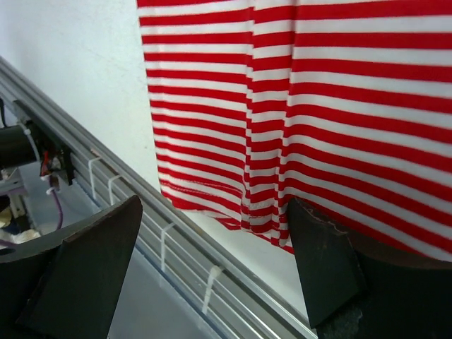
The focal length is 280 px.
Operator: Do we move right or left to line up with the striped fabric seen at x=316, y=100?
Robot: For the striped fabric seen at x=316, y=100, it's right.
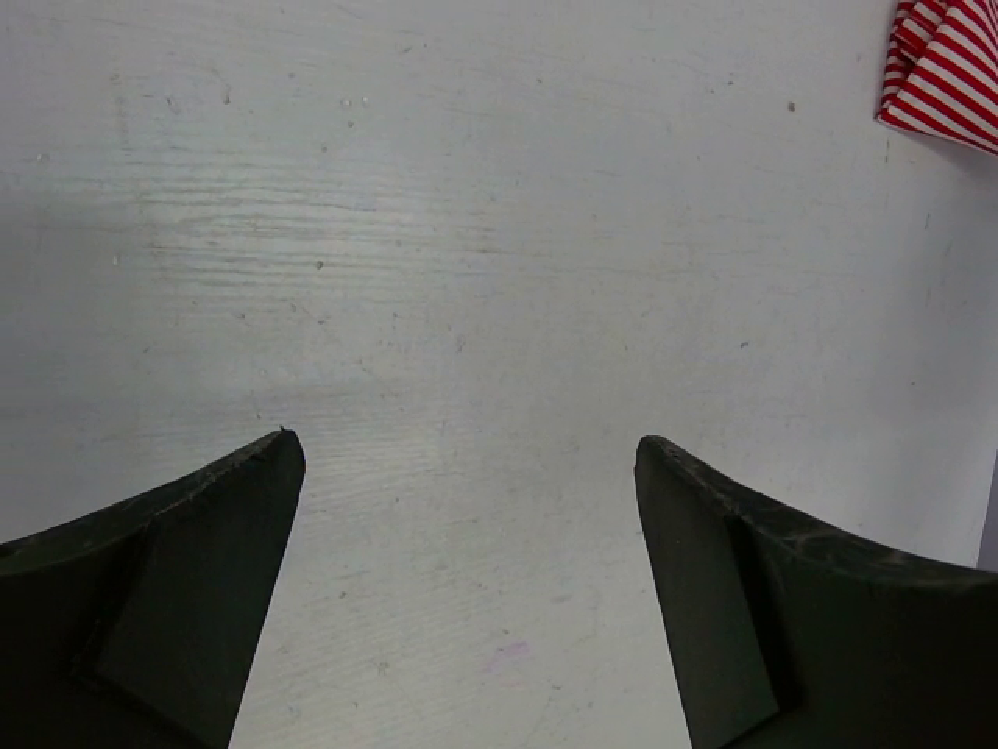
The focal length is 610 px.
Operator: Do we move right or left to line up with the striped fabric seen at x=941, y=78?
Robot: For the striped fabric seen at x=941, y=78, it's right.
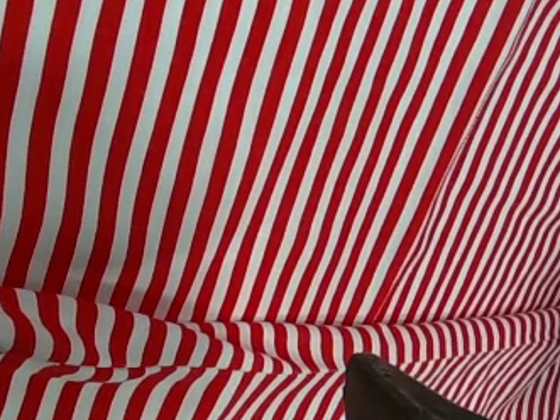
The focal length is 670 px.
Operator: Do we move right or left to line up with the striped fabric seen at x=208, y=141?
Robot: For the striped fabric seen at x=208, y=141, it's right.
